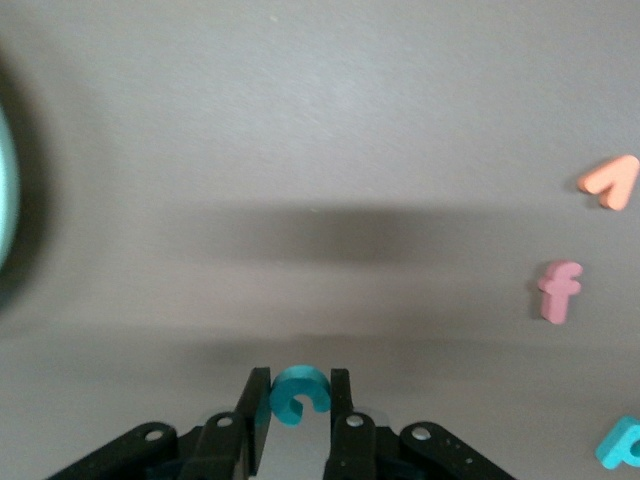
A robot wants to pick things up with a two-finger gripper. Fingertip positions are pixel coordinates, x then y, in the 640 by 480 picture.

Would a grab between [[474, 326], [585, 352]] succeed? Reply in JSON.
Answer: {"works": false, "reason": "misses"}

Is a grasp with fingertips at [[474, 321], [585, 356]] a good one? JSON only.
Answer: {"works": false, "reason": "misses"}

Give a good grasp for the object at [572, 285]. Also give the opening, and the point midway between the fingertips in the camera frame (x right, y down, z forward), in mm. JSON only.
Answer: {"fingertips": [[504, 264], [604, 309]], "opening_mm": 60, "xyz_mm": [121, 22, 201]}

